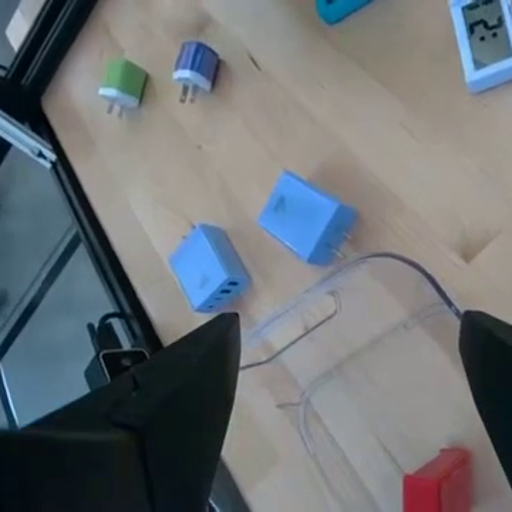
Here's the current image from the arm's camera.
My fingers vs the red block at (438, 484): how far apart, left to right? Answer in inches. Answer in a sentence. Laterally, the red block at (438, 484) lies away from the gripper tips by 1.9 inches right.
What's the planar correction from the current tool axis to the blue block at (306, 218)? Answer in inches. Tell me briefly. It's 0.6 inches left and 1.2 inches down.
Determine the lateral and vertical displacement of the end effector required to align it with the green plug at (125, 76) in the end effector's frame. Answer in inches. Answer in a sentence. It's 7.8 inches left and 2.4 inches up in the gripper's frame.
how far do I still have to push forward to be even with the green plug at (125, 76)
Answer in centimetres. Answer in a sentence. Along the tool axis, the green plug at (125, 76) sits beyond the tool tip by 39.6 centimetres.
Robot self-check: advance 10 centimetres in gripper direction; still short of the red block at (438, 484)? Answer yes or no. no
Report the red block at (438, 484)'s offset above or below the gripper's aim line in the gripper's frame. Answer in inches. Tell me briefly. Move 4.6 inches down.
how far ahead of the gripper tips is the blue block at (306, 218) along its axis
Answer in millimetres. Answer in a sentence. In the pointing direction, the distance still to close between the jaws and the blue block at (306, 218) is 204 millimetres.
